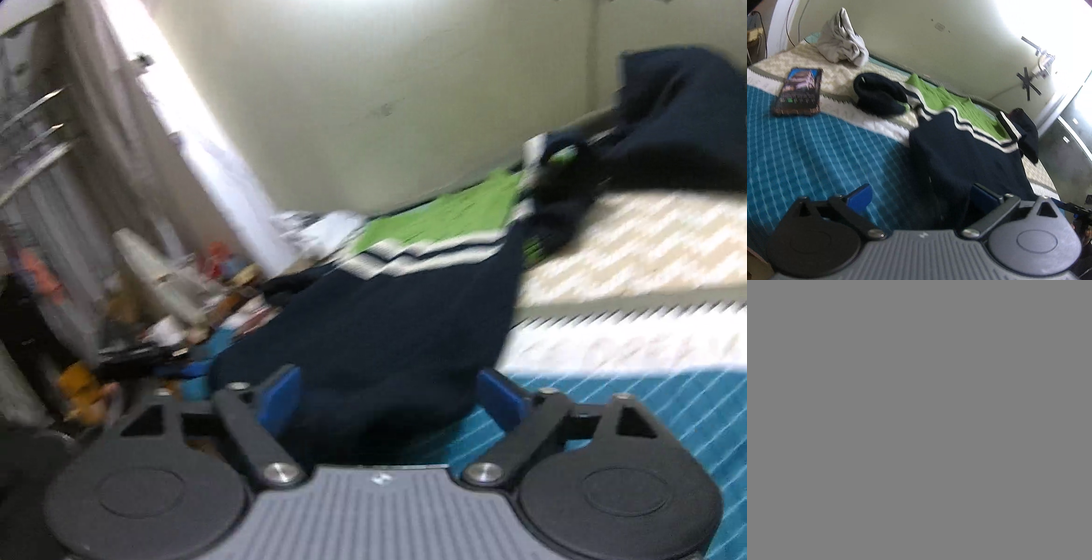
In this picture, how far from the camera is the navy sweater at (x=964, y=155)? I'd say 27.4 cm.
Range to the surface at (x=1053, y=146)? Somewhere near 66.4 cm.
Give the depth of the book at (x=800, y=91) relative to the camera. Maybe 19.4 cm.
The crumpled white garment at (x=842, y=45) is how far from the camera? It's roughly 30.6 cm from the lens.
